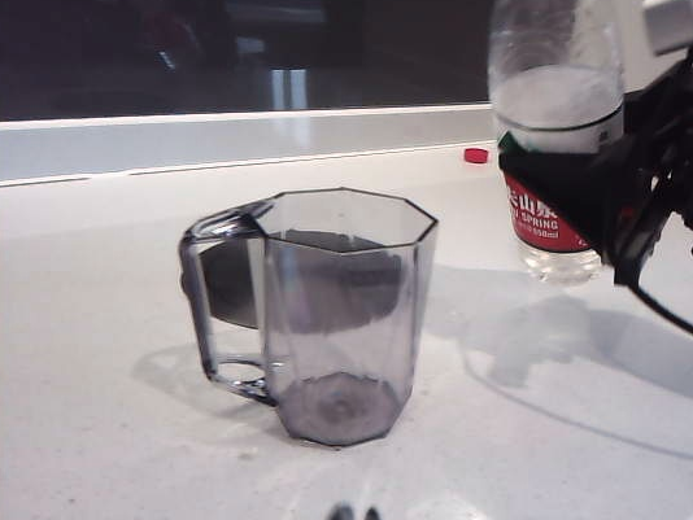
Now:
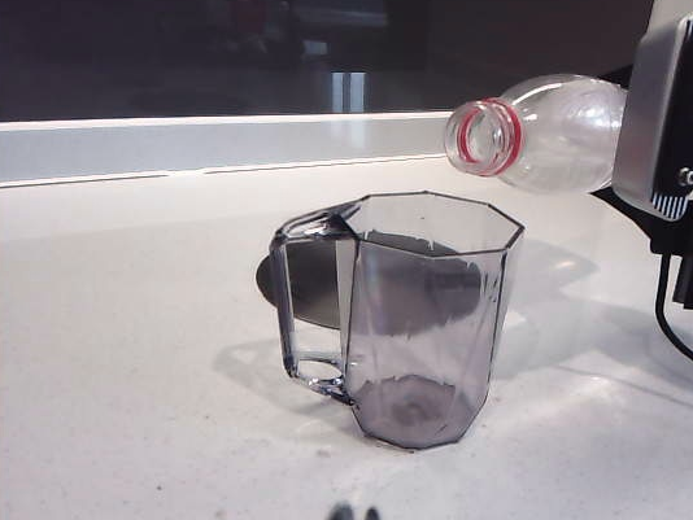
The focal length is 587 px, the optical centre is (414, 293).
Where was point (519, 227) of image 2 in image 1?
[433, 221]
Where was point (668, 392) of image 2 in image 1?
[590, 377]
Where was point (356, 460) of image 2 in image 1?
[280, 461]
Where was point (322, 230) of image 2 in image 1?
[231, 229]
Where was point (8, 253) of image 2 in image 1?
out of view
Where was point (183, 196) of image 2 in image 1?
[106, 199]
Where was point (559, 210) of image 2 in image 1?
[493, 205]
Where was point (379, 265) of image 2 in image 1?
[298, 263]
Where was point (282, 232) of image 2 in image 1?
[191, 232]
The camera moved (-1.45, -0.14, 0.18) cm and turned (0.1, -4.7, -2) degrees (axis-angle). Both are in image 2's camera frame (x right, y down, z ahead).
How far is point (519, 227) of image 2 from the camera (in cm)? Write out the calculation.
Same point in image 1: (433, 221)
Lens distortion: small
Without the rotation = (433, 221) rotated by (-0.1, 4.7, 2) degrees = (484, 223)
Shift in x = 484 − 519 = -35 px
Pixels from centre = 484 − 414 = 70 px
Depth = (focal length × move right − pixels from centre × move ahead) ÷ shift = (587 × (-1.45) − 70 × 0.18) ÷ (-35) = (-851.15 − 12.6) ÷ (-35) = -863.75 ÷ (-35) = 24.7 cm
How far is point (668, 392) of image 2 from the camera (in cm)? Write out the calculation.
Same point in image 1: (590, 377)
Lens distortion: small
Without the rotation = (590, 377) rotated by (-0.1, 4.7, 2) degrees = (641, 388)
Shift in x = 641 − 668 = -27 px
Pixels from centre = 641 − 414 = 227 px
Depth = (focal length × move right − pixels from centre × move ahead) ÷ shift = (587 × (-1.45) − 227 × 0.18) ÷ (-27) = (-851.15 − 40.86) ÷ (-27) = -892.01 ÷ (-27) = 33.0 cm
